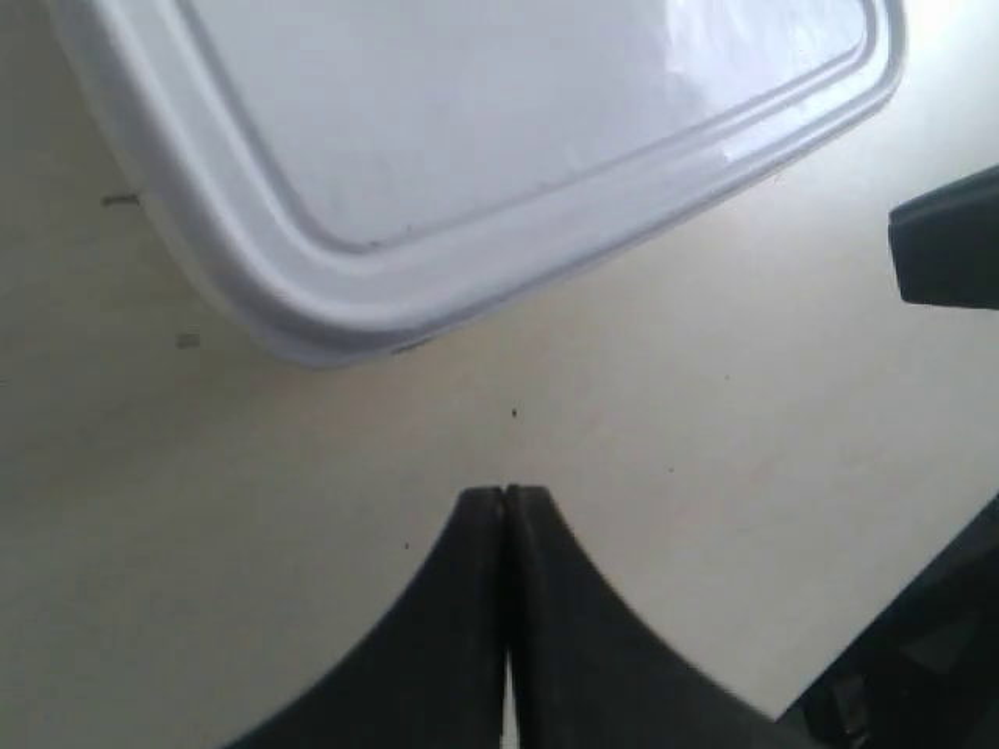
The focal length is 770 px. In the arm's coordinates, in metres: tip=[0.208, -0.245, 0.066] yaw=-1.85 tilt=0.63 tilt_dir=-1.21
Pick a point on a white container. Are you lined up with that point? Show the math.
White container: pixel (362, 170)
Where the gripper would land if lowered straight down: (341, 470)
Offset right in the picture ≈ -0.015 m, ignoring height (the point only appears right of the landing spot because of the viewpoint)
Offset up in the picture ≈ 0.060 m
Picture right, in the arm's axes = (cos(yaw), sin(yaw)) = (cos(-1.85), sin(-1.85)) = (-0.276, -0.961)
Picture up, in the arm's axes = (-sin(yaw), cos(yaw)) = (0.961, -0.276)
Move = offset right × picture right + offset up × picture up = -0.015 × (-0.276, -0.961) + 0.060 × (0.961, -0.276) = (0.062, -0.002) m
Target = tip + move = (0.208, -0.245) + (0.062, -0.002) = (0.270, -0.247) m
Distance to move = √(0.062² + (-0.002)²) = 0.062 m
Lined up (within 0.02 m)? 0.062 ≥ 0.02, so no
